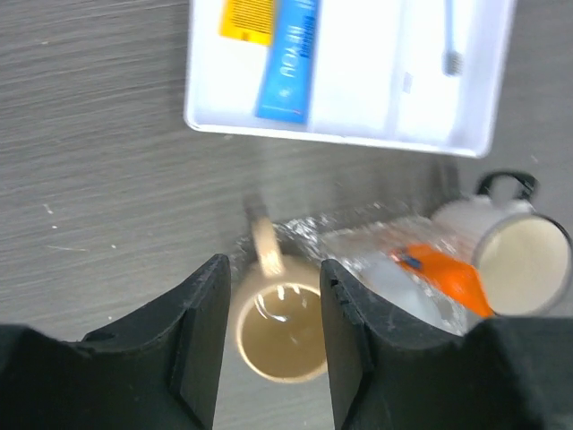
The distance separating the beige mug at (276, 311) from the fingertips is 24.9cm.
